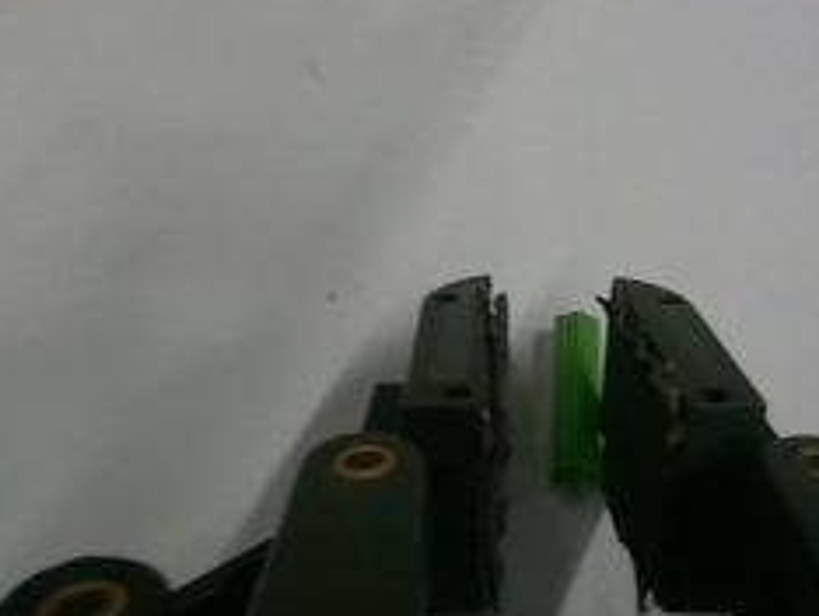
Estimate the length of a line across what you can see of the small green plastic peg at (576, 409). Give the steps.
True size: about 2.5 cm
Edge pixels: (574, 491), (580, 313)
Size in pixels = sqrt((580 - 574)^2 + (491 - 313)^2) = 178 px
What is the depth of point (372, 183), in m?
0.126
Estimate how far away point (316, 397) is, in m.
0.108
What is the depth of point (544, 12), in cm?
15.1
